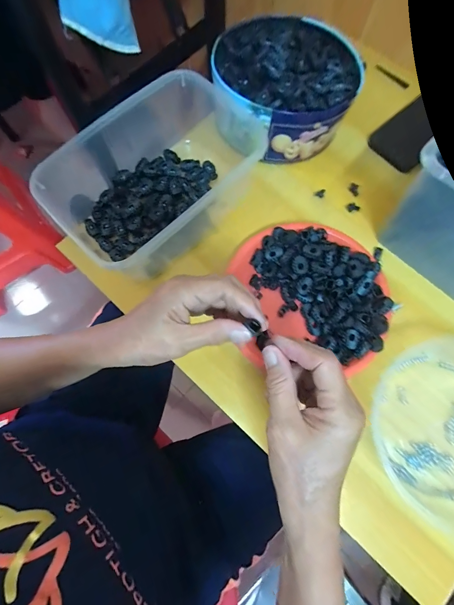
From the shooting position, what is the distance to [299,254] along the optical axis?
33.4cm

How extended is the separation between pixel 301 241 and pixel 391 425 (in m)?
0.238

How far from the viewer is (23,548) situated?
16.6 centimetres

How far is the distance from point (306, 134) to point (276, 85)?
7.2cm

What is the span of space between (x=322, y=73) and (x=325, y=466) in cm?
45.2

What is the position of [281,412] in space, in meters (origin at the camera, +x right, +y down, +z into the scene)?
(0.041, 0.082, 0.209)

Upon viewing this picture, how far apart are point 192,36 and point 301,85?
0.379 metres

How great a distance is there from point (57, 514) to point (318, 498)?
7.10 inches

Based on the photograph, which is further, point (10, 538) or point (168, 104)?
point (168, 104)

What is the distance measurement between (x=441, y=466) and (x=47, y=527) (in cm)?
37.6

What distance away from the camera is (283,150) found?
389 millimetres

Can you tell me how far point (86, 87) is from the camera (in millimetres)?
683

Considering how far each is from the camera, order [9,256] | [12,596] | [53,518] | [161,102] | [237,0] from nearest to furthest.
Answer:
[12,596], [53,518], [161,102], [237,0], [9,256]

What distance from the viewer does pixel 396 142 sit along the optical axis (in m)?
0.418

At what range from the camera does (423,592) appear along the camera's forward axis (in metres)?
0.287

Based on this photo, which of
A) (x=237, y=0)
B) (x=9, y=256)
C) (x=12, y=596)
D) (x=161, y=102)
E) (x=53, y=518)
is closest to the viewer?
(x=12, y=596)

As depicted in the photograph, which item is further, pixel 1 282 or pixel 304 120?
pixel 1 282

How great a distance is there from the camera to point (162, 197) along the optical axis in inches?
14.75

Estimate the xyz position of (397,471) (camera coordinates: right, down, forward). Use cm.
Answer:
(18.8, 18.6, 31.1)

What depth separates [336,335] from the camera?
13.03 inches

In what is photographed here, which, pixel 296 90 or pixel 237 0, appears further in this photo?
pixel 237 0

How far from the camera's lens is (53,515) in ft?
0.628

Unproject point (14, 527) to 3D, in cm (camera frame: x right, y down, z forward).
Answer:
(-12.8, 13.6, 17.0)
